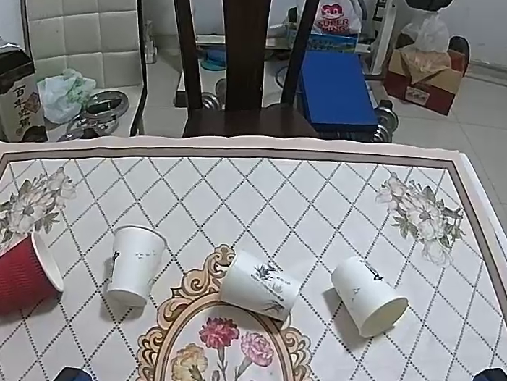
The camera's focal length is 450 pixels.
Need the plain white cup at 139,250's length.
A. 2 inches
B. 4 inches
Answer: B
Give me the range from the camera to the plain white cup at 139,250.
A. 22 inches
B. 32 inches
Answer: A
